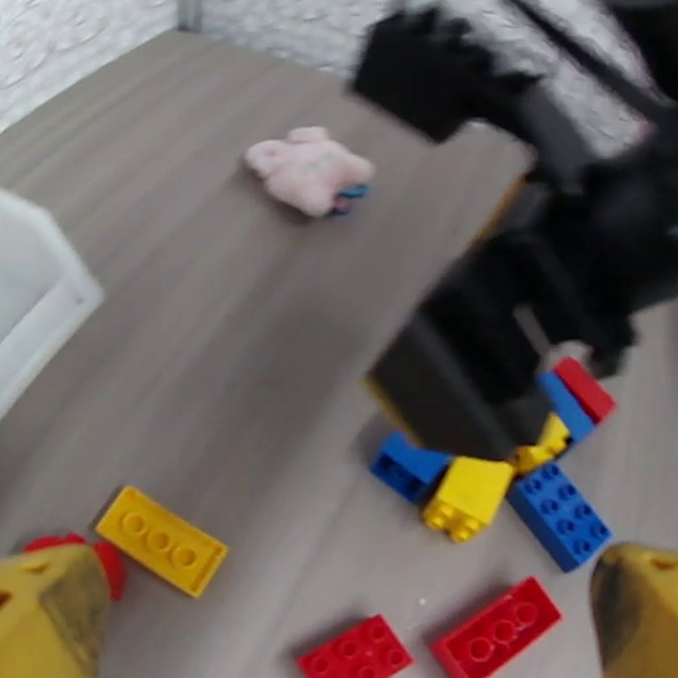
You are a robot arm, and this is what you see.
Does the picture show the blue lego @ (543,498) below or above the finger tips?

The blue lego @ (543,498) appears above the finger tips in the picture.

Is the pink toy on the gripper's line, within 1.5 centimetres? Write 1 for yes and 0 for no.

0

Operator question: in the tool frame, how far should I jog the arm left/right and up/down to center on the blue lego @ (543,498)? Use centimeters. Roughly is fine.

You'd move 12 centimetres right and 14 centimetres down.

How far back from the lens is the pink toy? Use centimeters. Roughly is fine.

Its depth is about 41 centimetres.

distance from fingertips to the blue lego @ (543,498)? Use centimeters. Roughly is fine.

Looks like 24 centimetres.

